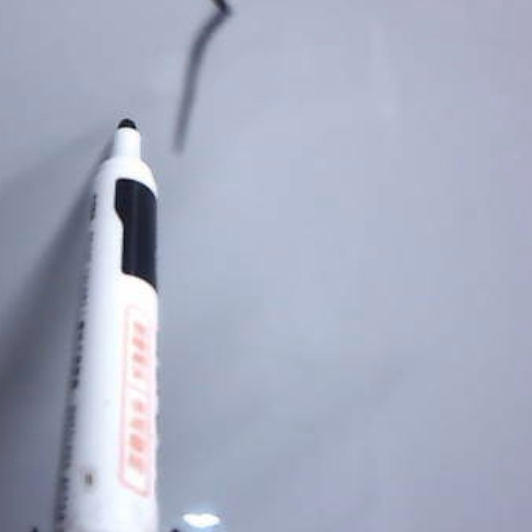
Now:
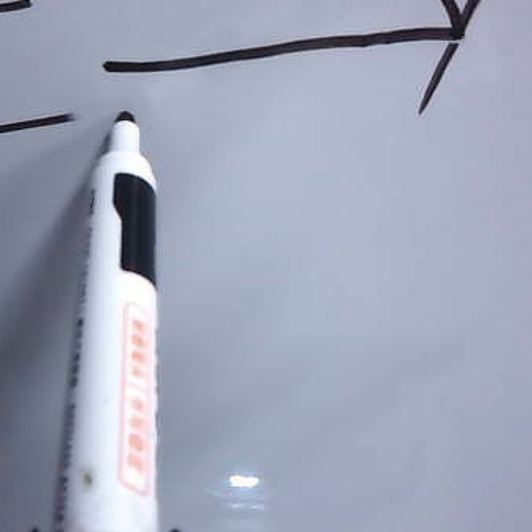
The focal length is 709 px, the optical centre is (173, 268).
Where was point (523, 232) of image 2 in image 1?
[286, 252]
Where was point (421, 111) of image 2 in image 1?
[181, 154]
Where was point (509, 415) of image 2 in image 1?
[316, 416]
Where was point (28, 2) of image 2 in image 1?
out of view
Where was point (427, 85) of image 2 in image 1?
[180, 132]
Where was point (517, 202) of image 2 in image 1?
[274, 227]
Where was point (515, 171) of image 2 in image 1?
[267, 201]
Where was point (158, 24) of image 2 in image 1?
out of view
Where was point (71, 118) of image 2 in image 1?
out of view
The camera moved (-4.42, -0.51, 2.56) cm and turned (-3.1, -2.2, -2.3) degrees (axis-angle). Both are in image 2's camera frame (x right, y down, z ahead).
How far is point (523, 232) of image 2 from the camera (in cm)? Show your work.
Match in image 1: (286, 252)
Lens distortion: small
Without the rotation = (286, 252) rotated by (3.1, 2.2, 2.3) degrees = (316, 218)
Shift in x = 316 - 523 = -207 px
Pixels from centre = 316 - 173 = 143 px
Depth = (focal length · move right - pixels from centre · move ahead) / shift = (709 · (-4.42) - 143 · 2.56) / (-207) = (-3133.78 - 366.08) / (-207) = -3499.86 / (-207) = 16.9 cm
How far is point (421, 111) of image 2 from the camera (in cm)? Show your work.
Match in image 1: (181, 154)
Lens distortion: small
Without the rotation = (181, 154) rotated by (3.1, 2.2, 2.3) degrees = (214, 115)
Shift in x = 214 - 421 = -207 px
Pixels from centre = 214 - 173 = 41 px
Depth = (focal length · move right - pixels from centre · move ahead) / shift = (709 · (-4.42) - 41 · 2.56) / (-207) = (-3133.78 - 104.96) / (-207) = -3238.74 / (-207) = 15.6 cm
